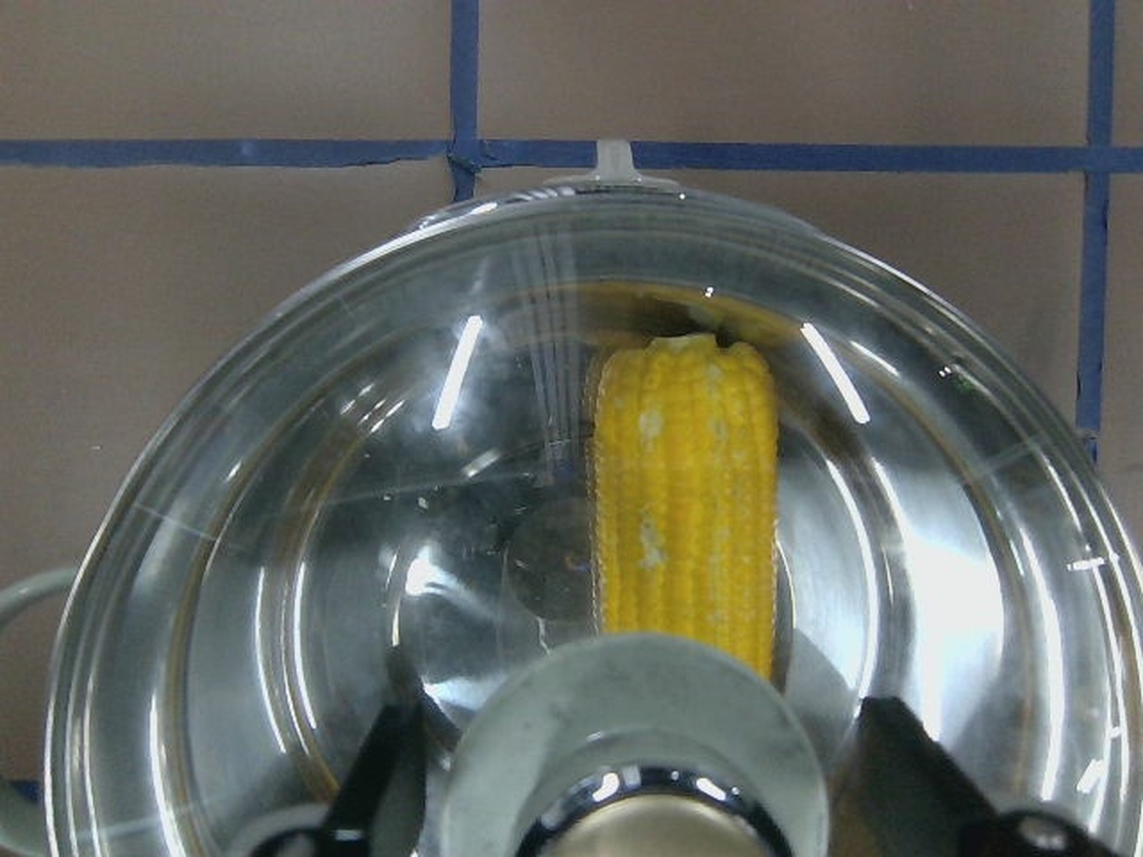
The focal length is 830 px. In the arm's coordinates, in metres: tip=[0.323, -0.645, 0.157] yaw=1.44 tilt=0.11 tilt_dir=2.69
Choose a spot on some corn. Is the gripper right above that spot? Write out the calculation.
Corn: at (684, 447)
Going straight down, the gripper lands at: (638, 732)
Offset right in the image ~ 0.019 m
Offset up in the image ~ 0.054 m
Image right, in the arm's axes = (cos(yaw), sin(yaw)) = (cos(1.44), sin(1.44)) = (0.130, 0.991)
Image up, in the arm's axes = (-sin(yaw), cos(yaw)) = (-0.991, 0.130)
Move = offset right * image right + offset up * image up = 0.019 * (0.130, 0.991) + 0.054 * (-0.991, 0.130) = (-0.051, 0.026) m
Goal = tip + move = (0.323, -0.645) + (-0.051, 0.026) = (0.272, -0.619) m
Distance to move = sqrt((-0.051)**2 + 0.026**2) = 0.057 m
Lined up (within 0.02 m)? 0.057 >= 0.02, so no
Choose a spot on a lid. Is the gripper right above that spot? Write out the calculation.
Lid: at (370, 486)
Going straight down, the gripper lands at: (638, 732)
Offset right in the image ~ -0.072 m
Offset up in the image ~ 0.043 m
Image right, in the arm's axes = (cos(yaw), sin(yaw)) = (cos(1.44), sin(1.44)) = (0.130, 0.991)
Image up, in the arm's axes = (-sin(yaw), cos(yaw)) = (-0.991, 0.130)
Move = offset right * image right + offset up * image up = -0.072 * (0.130, 0.991) + 0.043 * (-0.991, 0.130) = (-0.052, -0.066) m
Goal = tip + move = (0.323, -0.645) + (-0.052, -0.066) = (0.271, -0.711) m
Distance to move = sqrt((-0.052)**2 + (-0.066)**2) = 0.084 m
Lined up (within 0.02 m)? 0.084 >= 0.02, so no
